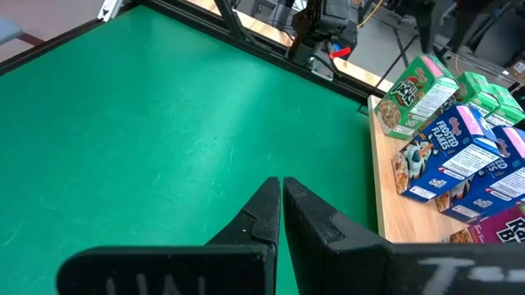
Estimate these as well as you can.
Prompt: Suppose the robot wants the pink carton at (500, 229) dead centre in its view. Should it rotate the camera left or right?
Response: Right.

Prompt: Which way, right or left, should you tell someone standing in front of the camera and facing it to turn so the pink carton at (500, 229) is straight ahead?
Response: Left.

